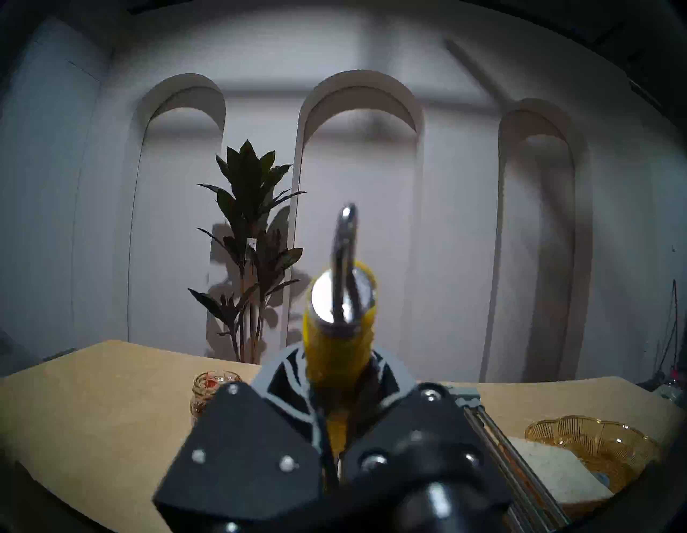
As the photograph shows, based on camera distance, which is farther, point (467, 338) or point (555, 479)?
point (467, 338)

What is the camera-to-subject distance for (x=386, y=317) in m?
1.788

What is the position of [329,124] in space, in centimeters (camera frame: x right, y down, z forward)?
(-6.0, -98.4, 177.3)

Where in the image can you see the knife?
(339,334)

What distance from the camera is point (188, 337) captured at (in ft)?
5.965

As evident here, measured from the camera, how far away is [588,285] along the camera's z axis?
5.085 ft

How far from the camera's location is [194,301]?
1.811 metres

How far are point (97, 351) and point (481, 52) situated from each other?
249.6 centimetres

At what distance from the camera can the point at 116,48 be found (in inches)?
63.32

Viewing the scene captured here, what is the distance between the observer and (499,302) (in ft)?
5.781

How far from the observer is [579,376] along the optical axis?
5.076 ft

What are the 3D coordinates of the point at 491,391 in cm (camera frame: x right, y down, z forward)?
(28.5, 23.4, 44.6)

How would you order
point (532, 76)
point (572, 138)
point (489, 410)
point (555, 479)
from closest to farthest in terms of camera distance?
point (555, 479) < point (489, 410) < point (532, 76) < point (572, 138)

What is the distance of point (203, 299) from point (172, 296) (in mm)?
673

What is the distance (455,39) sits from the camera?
1.547 meters

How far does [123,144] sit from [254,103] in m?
1.031

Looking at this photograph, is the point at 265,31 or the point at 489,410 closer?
the point at 489,410

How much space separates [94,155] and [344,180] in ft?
6.317
